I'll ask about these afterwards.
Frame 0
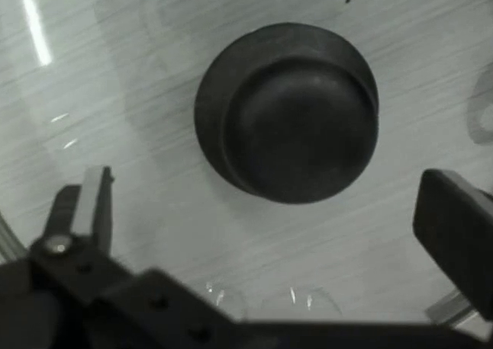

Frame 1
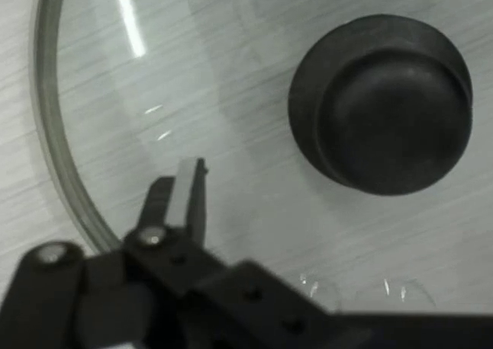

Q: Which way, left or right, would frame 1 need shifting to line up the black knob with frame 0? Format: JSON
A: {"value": "left"}
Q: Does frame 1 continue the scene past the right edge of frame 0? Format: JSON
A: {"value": "no"}
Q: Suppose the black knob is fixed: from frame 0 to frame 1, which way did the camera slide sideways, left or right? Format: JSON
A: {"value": "left"}
